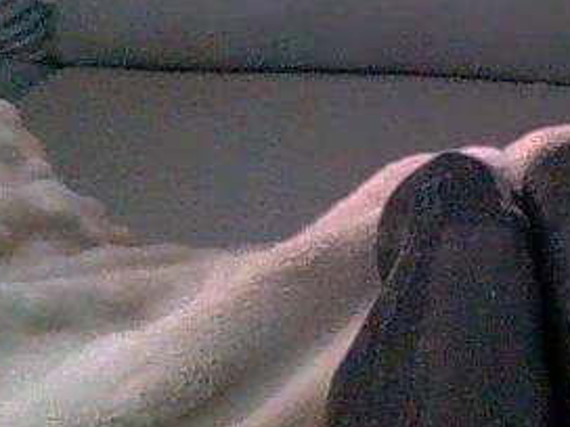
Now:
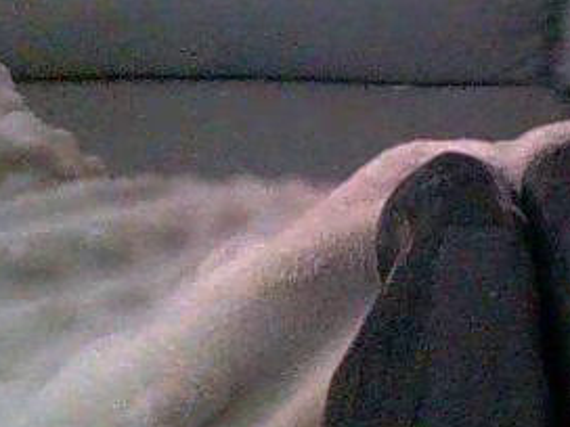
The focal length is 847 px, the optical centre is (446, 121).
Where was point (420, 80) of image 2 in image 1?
[554, 84]
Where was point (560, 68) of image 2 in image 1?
out of view
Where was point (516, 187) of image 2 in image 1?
on the gripper
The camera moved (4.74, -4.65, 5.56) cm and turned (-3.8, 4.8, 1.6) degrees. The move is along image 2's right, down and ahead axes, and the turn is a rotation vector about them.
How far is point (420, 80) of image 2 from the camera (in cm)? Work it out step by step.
In image 1: (554, 84)
Lens distortion: small
Without the rotation = (554, 84) rotated by (3.8, -4.8, -1.6) degrees = (481, 26)
Disparity in x = 481 - 420 = 61 px
Pixels from centre = 481 - 446 = 35 px
Depth = (focal length · move right - pixels from centre · move ahead) / disparity = (847 · 4.74 - 35 · 5.56) / 61 = (4014.78 - 194.6) / 61 = 3820.18 / 61 = 62.6 cm
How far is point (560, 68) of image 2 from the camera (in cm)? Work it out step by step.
In image 1: out of view, so can't triangulate
Estimated depth ≈ 64.2 cm
